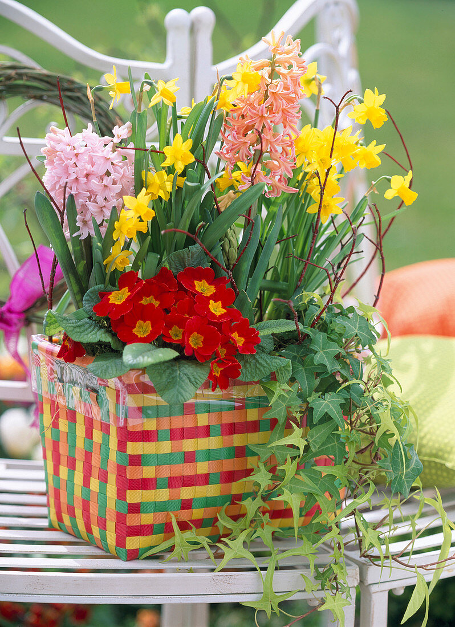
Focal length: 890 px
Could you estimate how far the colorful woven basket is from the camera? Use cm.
88.9
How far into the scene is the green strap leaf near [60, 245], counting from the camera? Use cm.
89.3
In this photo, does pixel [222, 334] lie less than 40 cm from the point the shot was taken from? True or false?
False.
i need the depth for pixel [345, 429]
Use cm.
89.9
